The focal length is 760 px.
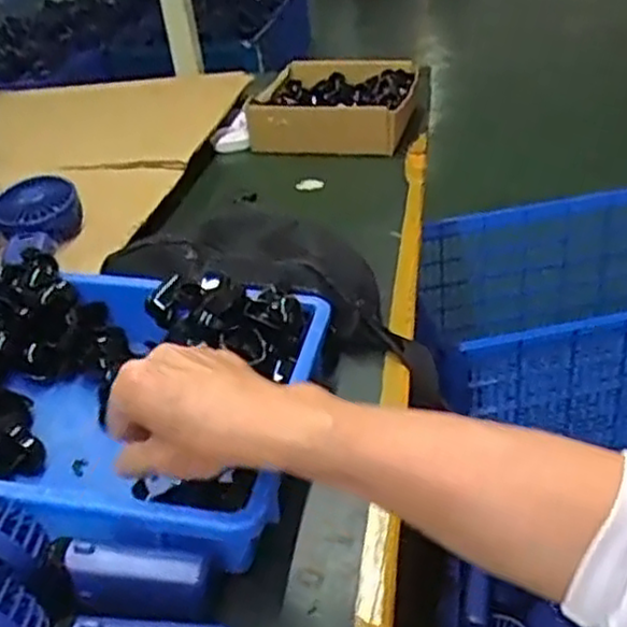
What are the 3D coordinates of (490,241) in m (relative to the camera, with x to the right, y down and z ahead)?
(0.366, -0.149, 1.554)

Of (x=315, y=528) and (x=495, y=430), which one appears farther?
(x=315, y=528)

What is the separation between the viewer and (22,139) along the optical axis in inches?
49.10

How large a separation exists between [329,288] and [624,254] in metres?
1.147

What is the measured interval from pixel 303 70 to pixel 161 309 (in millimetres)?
626

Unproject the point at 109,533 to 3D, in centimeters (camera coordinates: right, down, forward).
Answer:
(-12.1, 13.1, 45.2)

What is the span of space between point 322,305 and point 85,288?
0.206m

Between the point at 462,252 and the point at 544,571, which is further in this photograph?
the point at 462,252

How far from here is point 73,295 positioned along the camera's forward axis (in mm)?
647

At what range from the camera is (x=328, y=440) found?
0.391 metres

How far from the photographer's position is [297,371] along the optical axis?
0.572 meters

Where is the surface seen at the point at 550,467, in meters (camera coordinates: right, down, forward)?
(0.115, 0.075, 0.364)

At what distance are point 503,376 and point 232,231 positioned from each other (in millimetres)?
691

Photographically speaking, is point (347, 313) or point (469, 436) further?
point (347, 313)

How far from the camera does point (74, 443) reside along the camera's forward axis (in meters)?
0.563

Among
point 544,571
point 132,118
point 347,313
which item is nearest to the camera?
point 544,571

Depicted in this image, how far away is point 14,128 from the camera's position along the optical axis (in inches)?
49.06

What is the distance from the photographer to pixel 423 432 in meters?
0.388

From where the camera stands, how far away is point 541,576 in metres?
0.371

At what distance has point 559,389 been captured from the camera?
4.218 ft

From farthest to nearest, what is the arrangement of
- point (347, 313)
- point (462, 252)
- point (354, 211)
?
1. point (462, 252)
2. point (354, 211)
3. point (347, 313)

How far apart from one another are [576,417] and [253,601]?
981mm

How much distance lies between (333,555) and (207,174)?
0.620 metres
